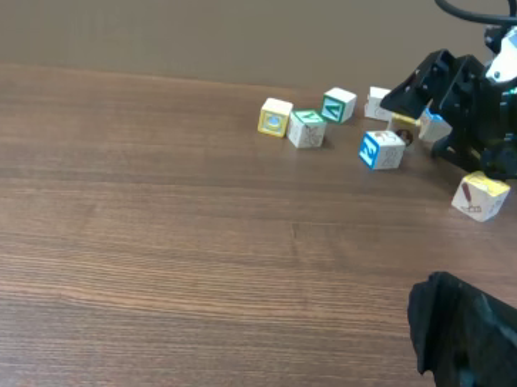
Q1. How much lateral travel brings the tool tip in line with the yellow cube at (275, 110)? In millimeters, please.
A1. Right 85 millimeters.

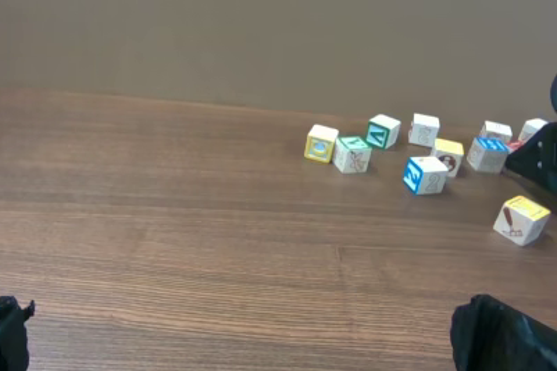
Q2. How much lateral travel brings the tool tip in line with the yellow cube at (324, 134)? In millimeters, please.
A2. Right 89 millimeters.

